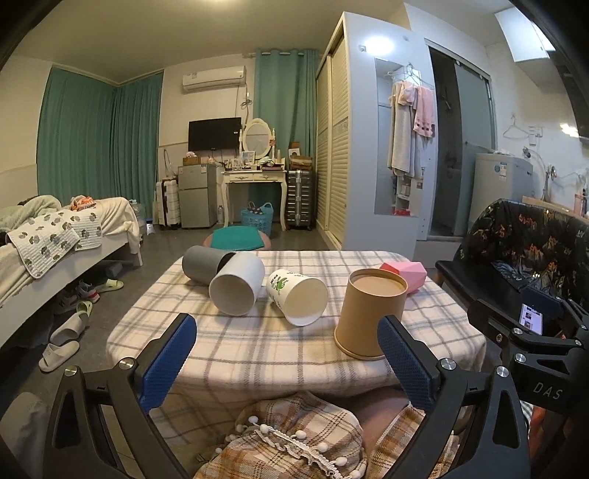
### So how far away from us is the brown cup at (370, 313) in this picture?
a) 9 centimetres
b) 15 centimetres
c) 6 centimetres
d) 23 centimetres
d) 23 centimetres

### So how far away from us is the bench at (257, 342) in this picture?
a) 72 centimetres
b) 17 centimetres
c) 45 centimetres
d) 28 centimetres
d) 28 centimetres

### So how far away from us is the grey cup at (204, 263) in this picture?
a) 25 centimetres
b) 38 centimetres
b) 38 centimetres

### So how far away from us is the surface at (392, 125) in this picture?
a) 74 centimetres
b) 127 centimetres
b) 127 centimetres

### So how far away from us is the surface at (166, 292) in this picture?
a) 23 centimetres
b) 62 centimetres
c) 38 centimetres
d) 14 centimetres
c) 38 centimetres

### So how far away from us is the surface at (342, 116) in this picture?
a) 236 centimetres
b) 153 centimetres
b) 153 centimetres

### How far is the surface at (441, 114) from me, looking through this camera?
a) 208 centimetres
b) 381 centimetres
a) 208 centimetres

